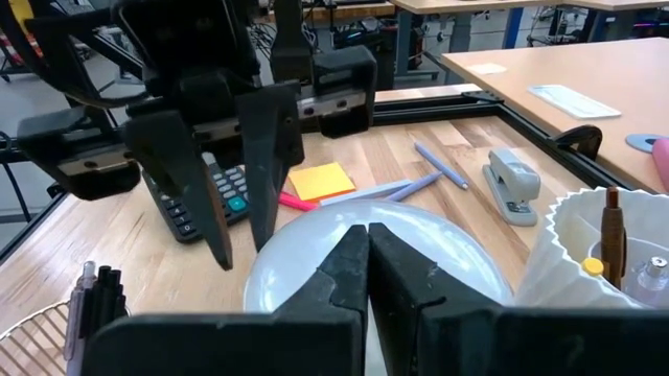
what is distance of point (54, 302) to the camera
Give it in centimetres. Leave out the unit.
32.8
what is distance of point (68, 344) to the camera
Give it in centimetres. Leave out the unit.
19.5
Let me know how far beyond point (75, 137) point (230, 284) sits along the viewing direction. Give it in centimetres. Leave out the unit.
15.8
Taking point (253, 148) as the closer one, how much farther is point (560, 21) (centimetres)? Leave out the unit.
323.3
depth from camera for point (32, 252)
Give it in centimetres. Leave out the unit.
38.6
Distance from point (54, 302) to point (230, 284) (centimetres)? Leave out the unit.
17.0
